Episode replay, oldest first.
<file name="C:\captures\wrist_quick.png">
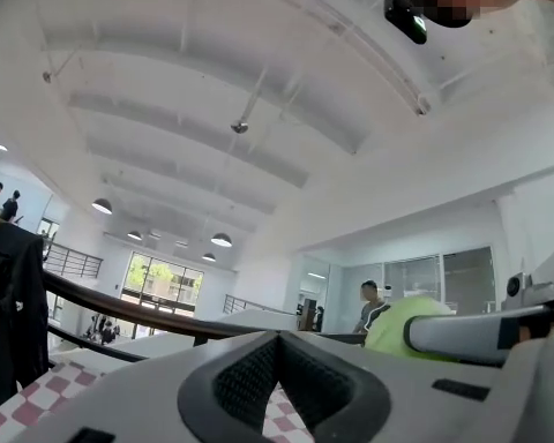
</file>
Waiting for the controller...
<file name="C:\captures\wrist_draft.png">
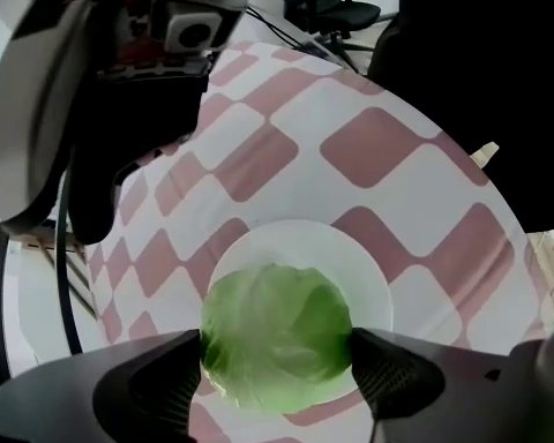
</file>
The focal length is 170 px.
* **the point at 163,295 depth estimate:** 0.2 m
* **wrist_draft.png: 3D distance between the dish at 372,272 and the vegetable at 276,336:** 0.1 m
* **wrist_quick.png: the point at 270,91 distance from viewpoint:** 2.2 m
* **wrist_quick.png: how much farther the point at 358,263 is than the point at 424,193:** 2.5 m
